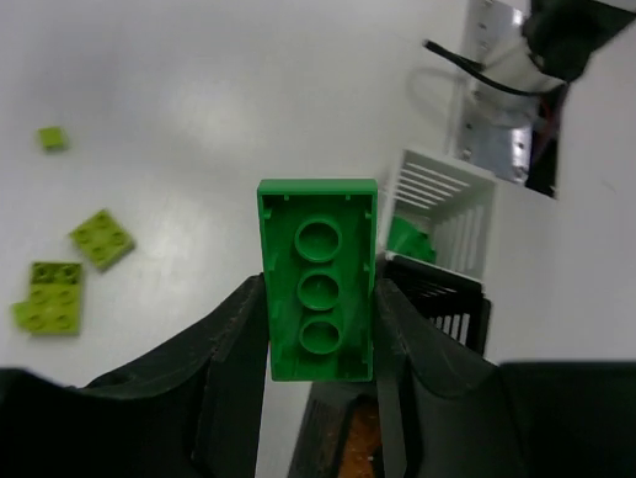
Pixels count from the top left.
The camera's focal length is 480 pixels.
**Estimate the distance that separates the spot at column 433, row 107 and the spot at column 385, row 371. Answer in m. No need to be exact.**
About 0.41m, straight-line.

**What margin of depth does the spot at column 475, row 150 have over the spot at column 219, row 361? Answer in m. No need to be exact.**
My estimate is 0.37m.

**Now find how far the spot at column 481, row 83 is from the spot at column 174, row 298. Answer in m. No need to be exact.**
Approximately 0.34m.

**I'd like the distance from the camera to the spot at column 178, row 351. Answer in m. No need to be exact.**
Close to 0.09m.

